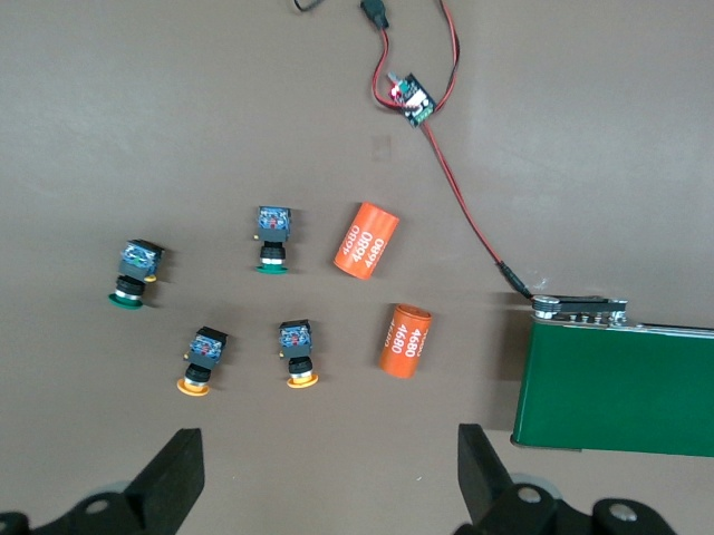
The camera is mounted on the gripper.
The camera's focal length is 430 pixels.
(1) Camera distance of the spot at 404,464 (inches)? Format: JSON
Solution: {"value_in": 23.0}
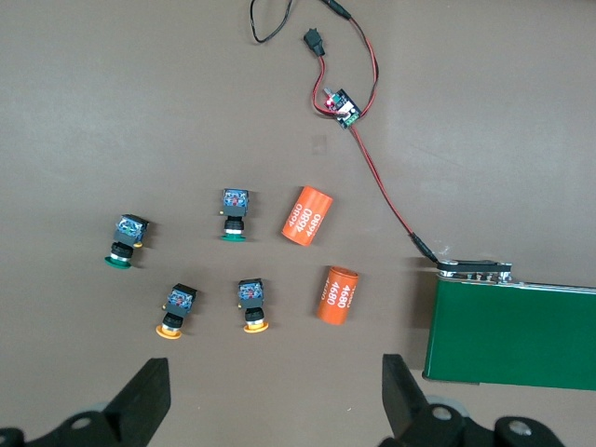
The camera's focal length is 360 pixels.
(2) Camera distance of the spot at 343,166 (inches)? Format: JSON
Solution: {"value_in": 21.7}
